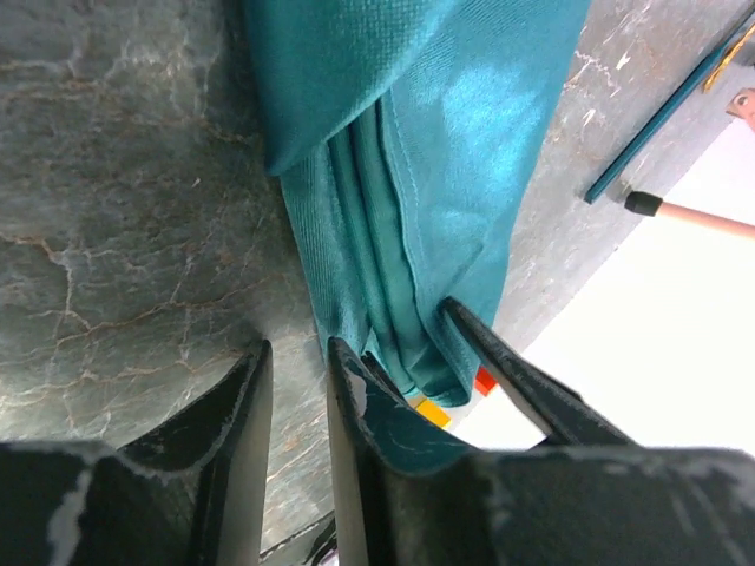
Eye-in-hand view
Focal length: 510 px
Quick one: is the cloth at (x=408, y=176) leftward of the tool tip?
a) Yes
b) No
b
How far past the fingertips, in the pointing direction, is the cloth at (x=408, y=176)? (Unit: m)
0.014 m
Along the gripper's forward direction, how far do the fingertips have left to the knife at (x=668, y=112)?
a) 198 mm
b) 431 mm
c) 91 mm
a
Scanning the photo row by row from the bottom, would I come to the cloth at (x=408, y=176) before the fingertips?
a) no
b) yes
a
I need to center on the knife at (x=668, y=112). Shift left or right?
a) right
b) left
a
